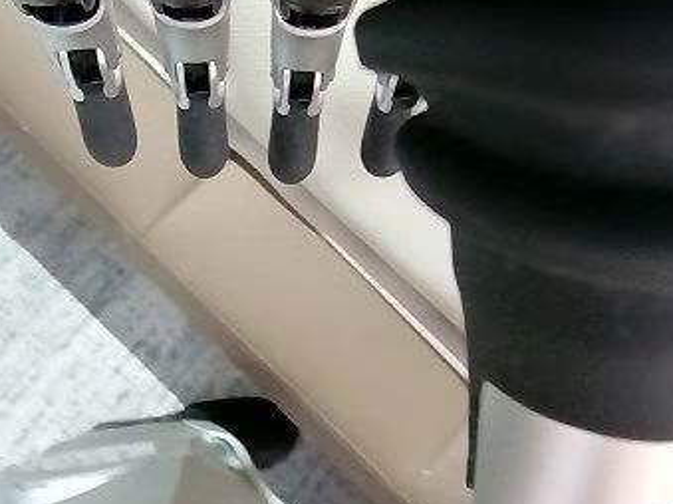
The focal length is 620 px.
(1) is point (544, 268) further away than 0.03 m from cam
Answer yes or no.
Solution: yes
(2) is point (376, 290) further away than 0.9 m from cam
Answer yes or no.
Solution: no
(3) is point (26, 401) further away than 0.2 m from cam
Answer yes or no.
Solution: yes
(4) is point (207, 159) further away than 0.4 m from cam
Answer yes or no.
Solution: no
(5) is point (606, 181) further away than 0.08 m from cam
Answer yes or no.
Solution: no
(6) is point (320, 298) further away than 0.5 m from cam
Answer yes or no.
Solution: no
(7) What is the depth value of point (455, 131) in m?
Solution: 0.065 m
